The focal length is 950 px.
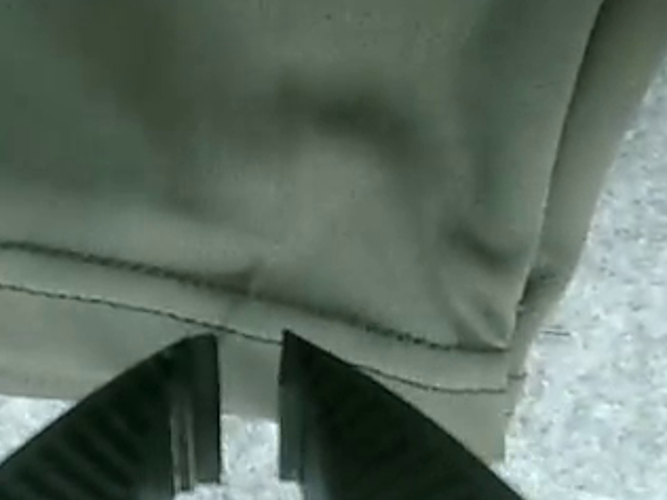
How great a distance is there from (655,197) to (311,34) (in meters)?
0.07

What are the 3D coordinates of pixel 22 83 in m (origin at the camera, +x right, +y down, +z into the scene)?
(-0.042, -0.022, 0.126)

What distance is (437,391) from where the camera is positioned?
0.16 metres

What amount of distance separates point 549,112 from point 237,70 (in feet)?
0.17

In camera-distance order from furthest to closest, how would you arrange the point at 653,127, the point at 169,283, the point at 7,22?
the point at 653,127
the point at 169,283
the point at 7,22

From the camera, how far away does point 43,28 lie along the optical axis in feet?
0.40

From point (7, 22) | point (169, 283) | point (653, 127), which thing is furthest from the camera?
point (653, 127)

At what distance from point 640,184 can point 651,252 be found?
1.4 cm

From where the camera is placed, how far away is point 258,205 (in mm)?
142

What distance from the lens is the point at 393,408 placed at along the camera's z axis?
0.12 meters

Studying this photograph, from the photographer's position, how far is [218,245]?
5.62 inches

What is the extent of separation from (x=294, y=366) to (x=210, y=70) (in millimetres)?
43

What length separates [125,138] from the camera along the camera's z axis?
133 mm

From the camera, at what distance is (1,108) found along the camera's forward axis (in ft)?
0.41

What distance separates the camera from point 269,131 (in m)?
0.14

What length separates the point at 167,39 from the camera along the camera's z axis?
129 millimetres

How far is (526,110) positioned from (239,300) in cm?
5.3

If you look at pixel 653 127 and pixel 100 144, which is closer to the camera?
pixel 100 144

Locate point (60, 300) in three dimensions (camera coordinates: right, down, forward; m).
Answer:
(-0.041, 0.008, 0.140)

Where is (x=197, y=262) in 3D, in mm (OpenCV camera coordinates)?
(-21, 2, 143)

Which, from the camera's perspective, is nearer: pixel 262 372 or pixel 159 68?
pixel 159 68

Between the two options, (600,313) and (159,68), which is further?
(600,313)

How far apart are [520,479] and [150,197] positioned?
103 mm
